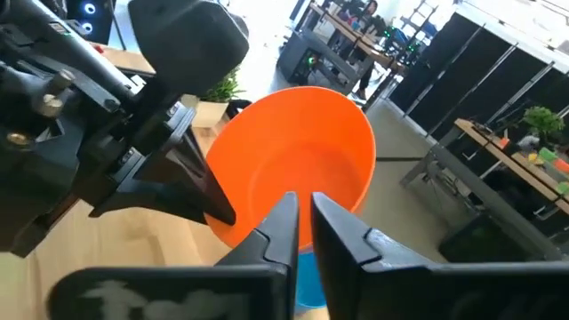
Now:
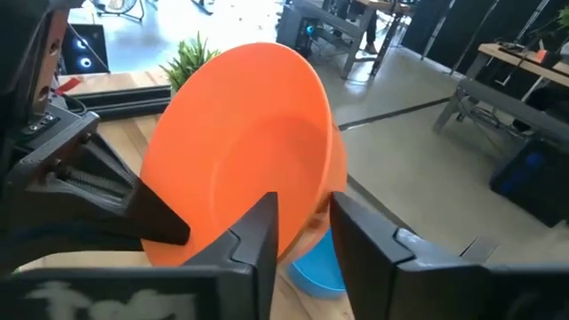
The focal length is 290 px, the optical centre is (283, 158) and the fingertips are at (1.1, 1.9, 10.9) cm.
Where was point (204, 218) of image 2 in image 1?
[243, 212]
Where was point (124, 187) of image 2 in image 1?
[200, 170]
